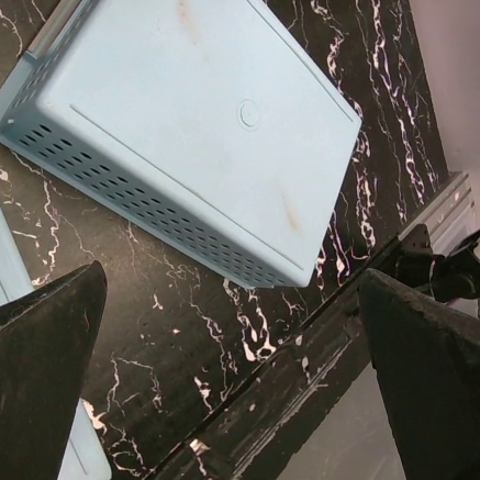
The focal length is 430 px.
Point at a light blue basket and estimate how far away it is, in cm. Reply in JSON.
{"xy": [163, 95], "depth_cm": 29.2}
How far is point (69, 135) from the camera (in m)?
0.260
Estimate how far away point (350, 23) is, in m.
0.577
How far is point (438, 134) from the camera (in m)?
0.746
